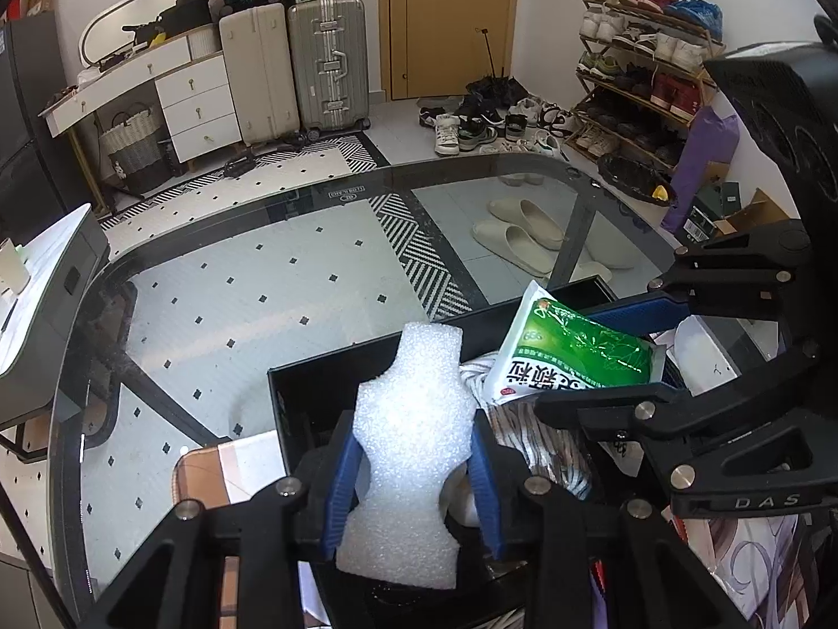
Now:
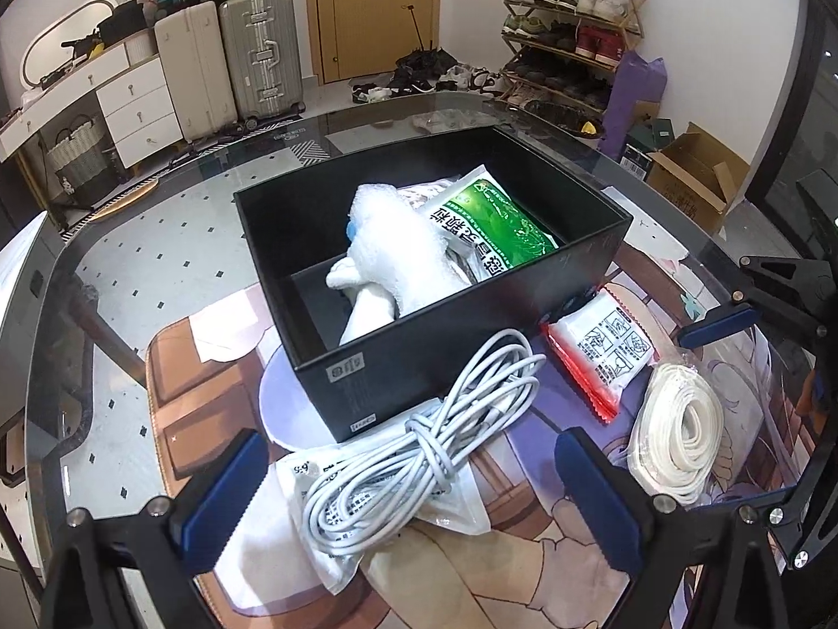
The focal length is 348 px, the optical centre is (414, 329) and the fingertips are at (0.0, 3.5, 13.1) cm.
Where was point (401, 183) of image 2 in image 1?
[466, 356]
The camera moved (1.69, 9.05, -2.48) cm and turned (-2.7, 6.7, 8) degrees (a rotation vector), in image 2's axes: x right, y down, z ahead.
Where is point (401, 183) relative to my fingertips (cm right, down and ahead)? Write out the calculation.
Match in image 1: (466, 356)
Lens distortion: small
With the camera's turn undone = (466, 356) rotated by (2.7, -6.7, -8) degrees = (427, 335)
Disparity in y = 335 - 183 = 152 px
Pixels from centre = 335 - 329 = 6 px
Depth = (focal length * move down - pixels from centre * move ahead) / disparity = (348 * 9.05 - 6 * (-2.48)) / 152 = (3149.4 - (-14.88)) / 152 = 3164.28 / 152 = 20.8 cm
Right of the camera: about -0.8 cm
Down from the camera: about -9.3 cm
Offset = (right, down, depth) - fingertips = (-0.8, -9.3, 20.8) - (0.0, 3.5, 13.1) = (-0.8, -12.8, 7.7) cm
If I closed now, would that point be between the fingertips? no
